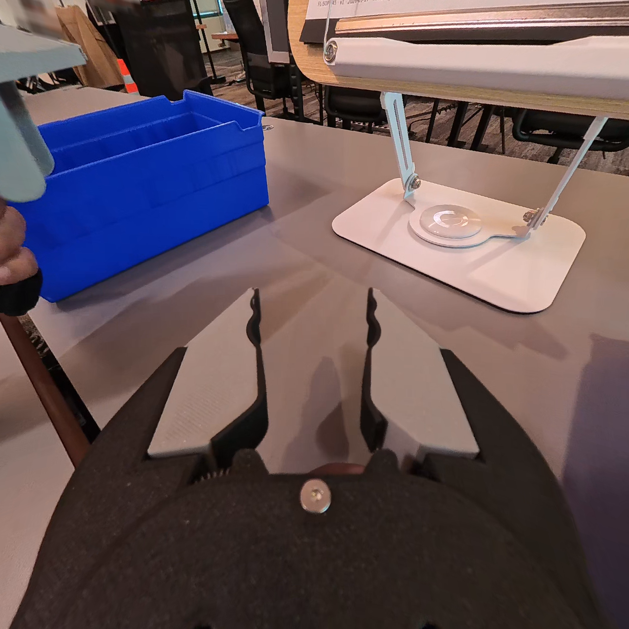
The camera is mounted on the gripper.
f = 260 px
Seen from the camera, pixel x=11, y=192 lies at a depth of 13.4 cm.
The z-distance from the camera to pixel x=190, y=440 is 6.3 cm.
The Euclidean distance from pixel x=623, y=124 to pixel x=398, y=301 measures 173.9 cm.
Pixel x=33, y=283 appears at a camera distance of 18.1 cm.
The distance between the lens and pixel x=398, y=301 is 23.4 cm.
